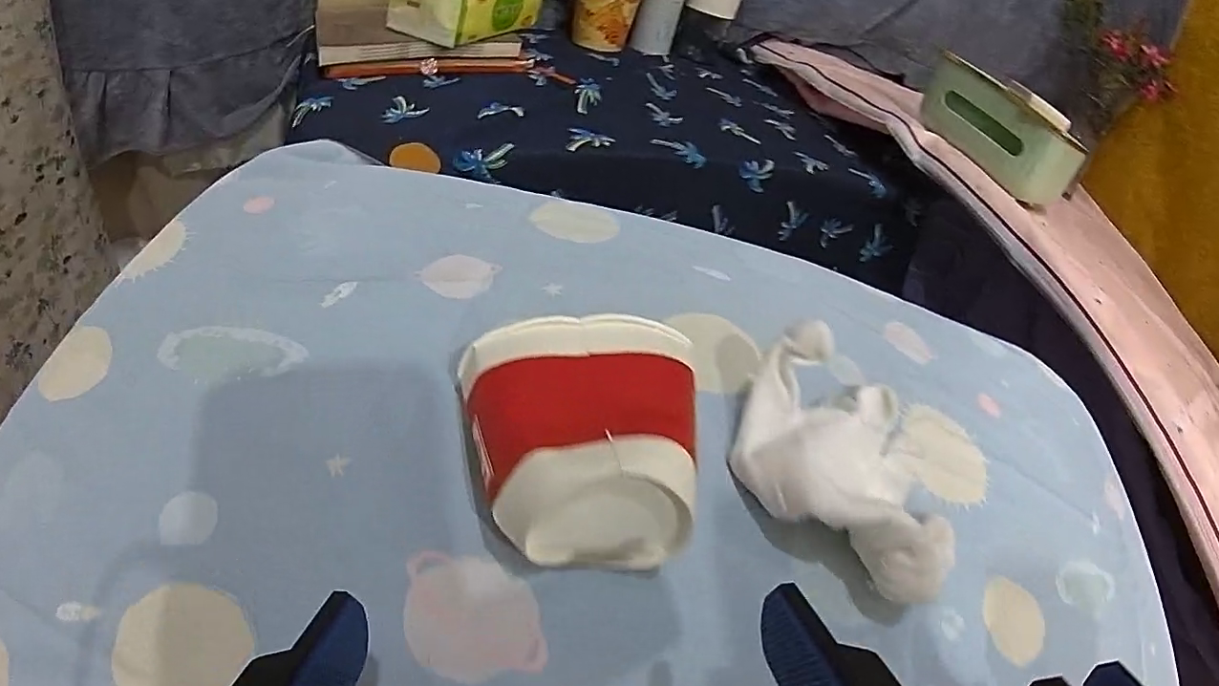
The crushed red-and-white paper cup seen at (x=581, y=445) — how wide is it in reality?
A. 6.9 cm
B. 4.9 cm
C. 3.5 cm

A

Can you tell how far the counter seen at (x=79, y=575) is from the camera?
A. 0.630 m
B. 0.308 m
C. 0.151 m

C

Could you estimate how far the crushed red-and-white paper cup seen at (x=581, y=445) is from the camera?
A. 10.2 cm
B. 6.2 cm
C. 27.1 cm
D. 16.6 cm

D

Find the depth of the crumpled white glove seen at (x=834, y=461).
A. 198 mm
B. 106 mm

A

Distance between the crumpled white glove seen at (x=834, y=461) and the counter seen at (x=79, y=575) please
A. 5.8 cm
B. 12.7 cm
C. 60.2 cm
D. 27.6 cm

D

